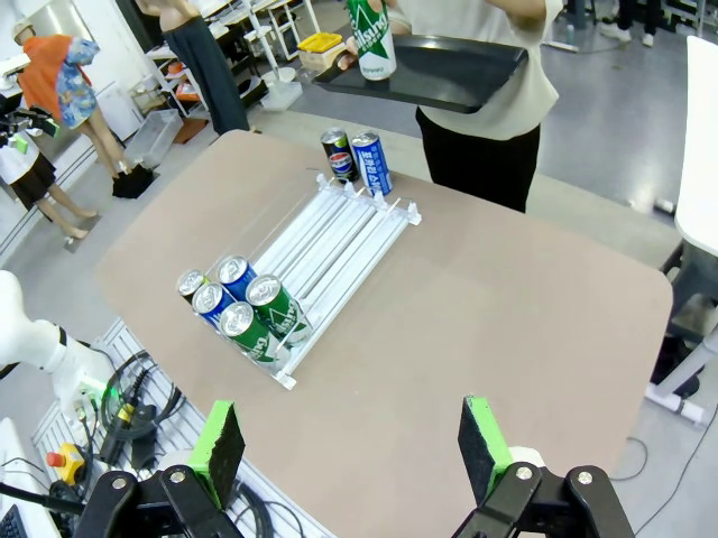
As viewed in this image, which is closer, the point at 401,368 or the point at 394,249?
the point at 401,368

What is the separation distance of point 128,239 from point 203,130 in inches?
94.35

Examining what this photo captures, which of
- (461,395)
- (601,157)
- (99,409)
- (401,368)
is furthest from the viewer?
(601,157)

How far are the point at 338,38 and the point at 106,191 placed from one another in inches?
92.98

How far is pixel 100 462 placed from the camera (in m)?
0.734

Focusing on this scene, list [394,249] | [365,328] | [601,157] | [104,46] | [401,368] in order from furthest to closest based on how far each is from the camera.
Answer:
[104,46] > [601,157] > [394,249] > [365,328] > [401,368]

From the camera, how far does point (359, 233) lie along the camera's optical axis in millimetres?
745

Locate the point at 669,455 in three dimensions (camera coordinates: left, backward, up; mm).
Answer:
(-1110, -1060, -633)

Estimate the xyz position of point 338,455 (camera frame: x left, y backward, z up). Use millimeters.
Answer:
(30, -532, -245)

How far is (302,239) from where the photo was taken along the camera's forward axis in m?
0.774

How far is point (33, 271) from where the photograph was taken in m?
2.776

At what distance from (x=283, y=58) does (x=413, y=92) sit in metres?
3.258

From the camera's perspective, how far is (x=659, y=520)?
0.947 metres

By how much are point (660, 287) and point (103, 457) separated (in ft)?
3.767

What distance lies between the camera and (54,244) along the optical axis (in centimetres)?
287.8

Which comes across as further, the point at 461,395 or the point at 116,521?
the point at 461,395

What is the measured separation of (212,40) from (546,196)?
2.102m

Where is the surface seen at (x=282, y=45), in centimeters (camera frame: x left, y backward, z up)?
(66.9, -308.8, 202.1)

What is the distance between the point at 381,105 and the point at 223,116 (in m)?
1.055

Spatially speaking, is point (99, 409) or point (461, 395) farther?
point (99, 409)

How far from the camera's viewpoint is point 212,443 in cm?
10.5

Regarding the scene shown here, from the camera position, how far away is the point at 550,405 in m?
0.493

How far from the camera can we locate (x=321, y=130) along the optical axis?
2.572 metres
